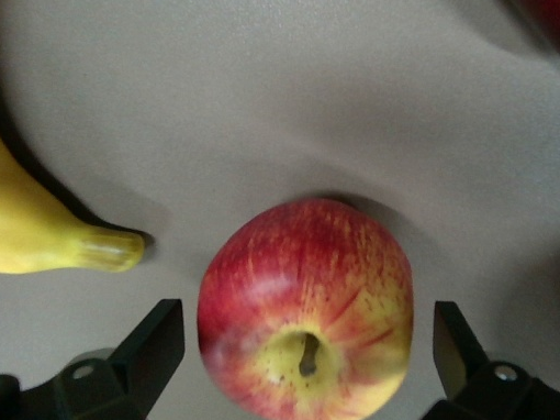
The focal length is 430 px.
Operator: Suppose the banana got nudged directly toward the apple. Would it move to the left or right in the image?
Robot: Right
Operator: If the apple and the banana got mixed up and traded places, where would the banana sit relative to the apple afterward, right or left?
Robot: Right
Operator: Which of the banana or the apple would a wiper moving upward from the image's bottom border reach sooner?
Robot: The apple
